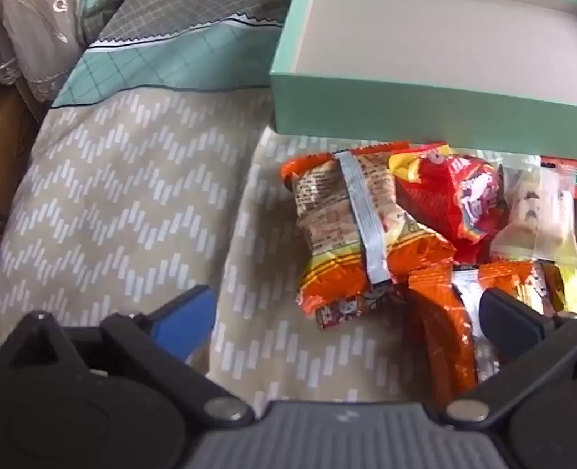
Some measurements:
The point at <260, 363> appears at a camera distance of 220 millimeters.
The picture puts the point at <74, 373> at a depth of 69 millimeters.
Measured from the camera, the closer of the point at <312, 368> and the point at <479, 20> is the point at <312, 368>.
